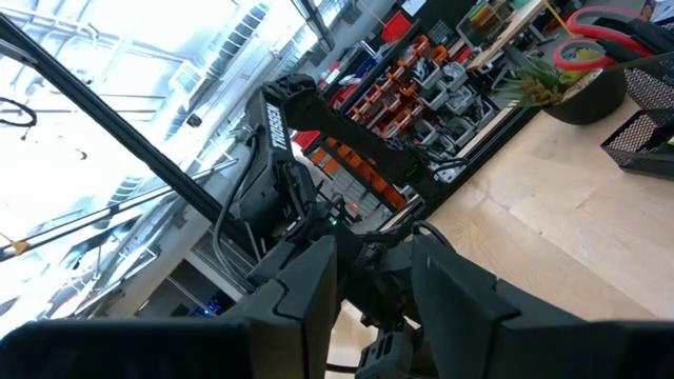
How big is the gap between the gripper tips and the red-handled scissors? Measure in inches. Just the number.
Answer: 15.8
